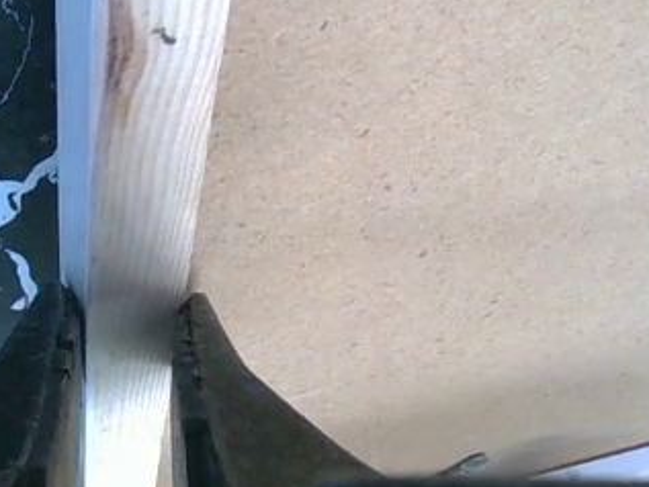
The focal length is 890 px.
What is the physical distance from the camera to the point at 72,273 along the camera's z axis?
14.3cm

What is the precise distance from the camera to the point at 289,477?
77 mm

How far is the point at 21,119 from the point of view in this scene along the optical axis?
0.697 feet

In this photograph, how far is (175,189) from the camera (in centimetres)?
12.4

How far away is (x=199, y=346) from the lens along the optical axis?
11.2 centimetres

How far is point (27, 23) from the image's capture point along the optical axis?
19.0 centimetres

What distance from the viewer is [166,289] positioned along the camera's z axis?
0.458 feet

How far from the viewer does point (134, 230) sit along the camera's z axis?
0.126m

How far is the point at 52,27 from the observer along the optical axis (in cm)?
19.3
